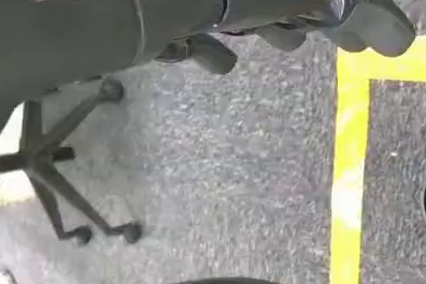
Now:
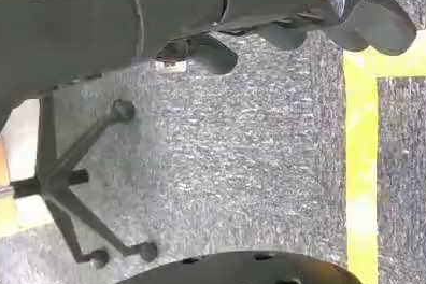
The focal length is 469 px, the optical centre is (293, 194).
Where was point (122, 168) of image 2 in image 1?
[109, 148]
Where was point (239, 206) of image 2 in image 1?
[225, 194]
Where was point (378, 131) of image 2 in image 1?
[367, 131]
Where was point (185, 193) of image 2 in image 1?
[172, 177]
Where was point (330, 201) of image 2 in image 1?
[316, 197]
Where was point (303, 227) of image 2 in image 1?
[288, 220]
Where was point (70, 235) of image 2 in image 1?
[53, 211]
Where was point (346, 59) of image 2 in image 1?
[340, 58]
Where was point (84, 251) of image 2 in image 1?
[66, 228]
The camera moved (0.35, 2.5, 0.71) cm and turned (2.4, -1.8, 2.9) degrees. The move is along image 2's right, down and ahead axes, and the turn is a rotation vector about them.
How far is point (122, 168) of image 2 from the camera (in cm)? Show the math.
Match in image 1: (109, 148)
Lens distortion: small
With the camera's turn undone = (109, 148) rotated by (-2.4, 1.8, -2.9) degrees = (125, 177)
Disparity in y = 177 − 168 = 9 px, too small to triangulate
Depth ≈ 132.2 cm
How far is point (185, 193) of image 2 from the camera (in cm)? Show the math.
Match in image 1: (172, 177)
Lens distortion: small
With the camera's turn undone = (172, 177) rotated by (-2.4, 1.8, -2.9) degrees = (187, 202)
Disparity in y = 202 − 193 = 9 px, too small to triangulate
Depth ≈ 111.5 cm
